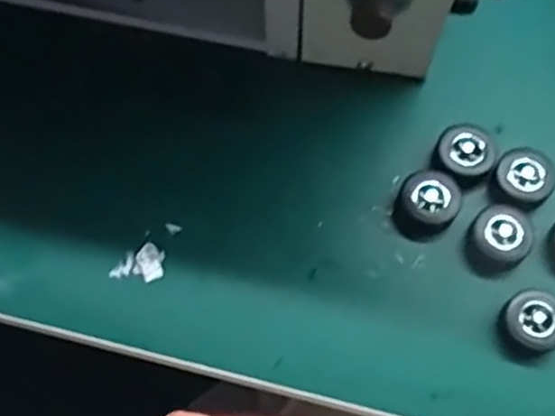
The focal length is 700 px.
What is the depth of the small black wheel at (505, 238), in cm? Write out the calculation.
Edges: (498, 204), (498, 272)
Real size ~ 4.1 cm
Apparent size = 272 - 204 = 68 px
Depth = focal length * real size / apparent size = 700 * 4.1 / 68 = 42.2 cm
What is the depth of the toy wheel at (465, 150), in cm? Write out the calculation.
Edges: (439, 136), (493, 168)
Real size ~ 3.9 cm
Apparent size = sqrt((493 - 439)**2 + (168 - 136)**2) = 63 px
Depth = focal length * real size / apparent size = 700 * 3.9 / 63 = 43.3 cm
